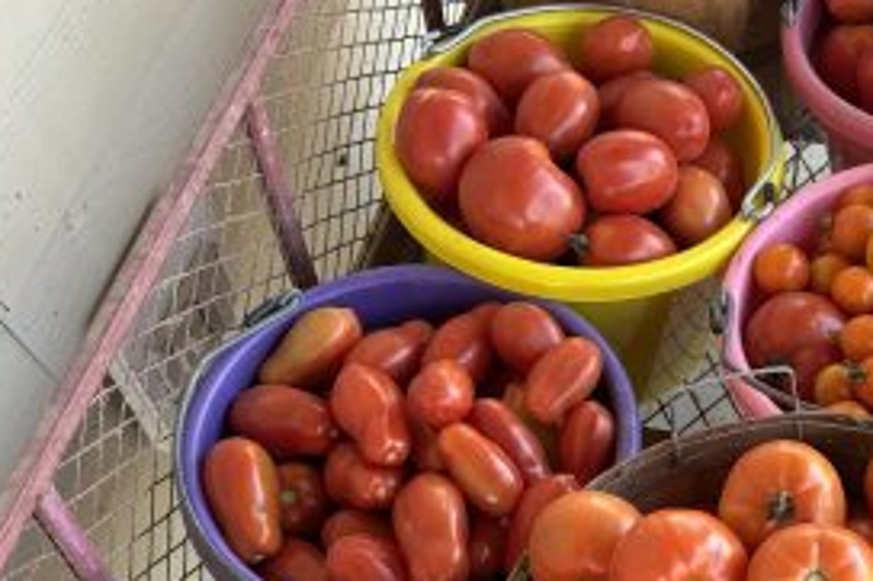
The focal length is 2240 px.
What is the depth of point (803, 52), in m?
1.795
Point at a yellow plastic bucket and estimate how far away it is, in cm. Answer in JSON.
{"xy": [595, 287], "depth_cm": 159.9}
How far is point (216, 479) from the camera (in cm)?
150.8
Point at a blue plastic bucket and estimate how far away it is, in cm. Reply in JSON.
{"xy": [373, 312], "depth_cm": 165.2}
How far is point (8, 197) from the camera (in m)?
1.543
